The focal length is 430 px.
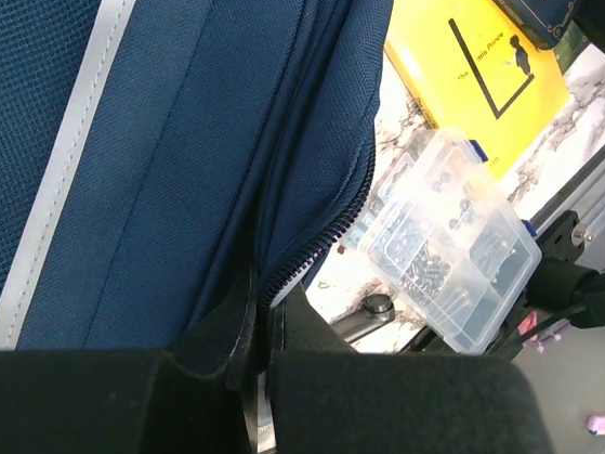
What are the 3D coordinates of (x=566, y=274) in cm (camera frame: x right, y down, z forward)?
(28.6, 5.2, 46.4)

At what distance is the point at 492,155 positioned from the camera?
0.414 metres

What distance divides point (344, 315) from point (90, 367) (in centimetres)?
36.3

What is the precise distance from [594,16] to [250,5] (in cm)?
39.3

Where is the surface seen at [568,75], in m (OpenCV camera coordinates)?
(0.297, -0.169, 0.475)

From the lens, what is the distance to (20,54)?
0.157 m

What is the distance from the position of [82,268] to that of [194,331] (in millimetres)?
96

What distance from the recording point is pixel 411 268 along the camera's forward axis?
0.367 meters

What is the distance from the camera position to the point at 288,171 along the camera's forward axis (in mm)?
124

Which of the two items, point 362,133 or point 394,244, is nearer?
point 362,133

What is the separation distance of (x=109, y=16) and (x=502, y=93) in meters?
0.360

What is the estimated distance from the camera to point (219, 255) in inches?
6.08

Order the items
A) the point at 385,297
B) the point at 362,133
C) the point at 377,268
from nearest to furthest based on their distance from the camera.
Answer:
1. the point at 362,133
2. the point at 377,268
3. the point at 385,297

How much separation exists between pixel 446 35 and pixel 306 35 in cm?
25.8

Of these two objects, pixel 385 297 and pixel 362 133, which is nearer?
pixel 362 133

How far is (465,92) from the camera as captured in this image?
0.377 metres

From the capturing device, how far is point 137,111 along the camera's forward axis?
0.518ft

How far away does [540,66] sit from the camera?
16.34 inches

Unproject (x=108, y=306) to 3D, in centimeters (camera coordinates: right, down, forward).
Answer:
(-7.6, 3.1, 16.3)

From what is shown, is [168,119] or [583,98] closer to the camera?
[168,119]

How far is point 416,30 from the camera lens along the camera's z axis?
0.337 metres

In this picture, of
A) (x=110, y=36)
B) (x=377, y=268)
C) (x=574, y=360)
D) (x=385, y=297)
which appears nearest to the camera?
(x=110, y=36)

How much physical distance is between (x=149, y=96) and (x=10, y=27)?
59mm
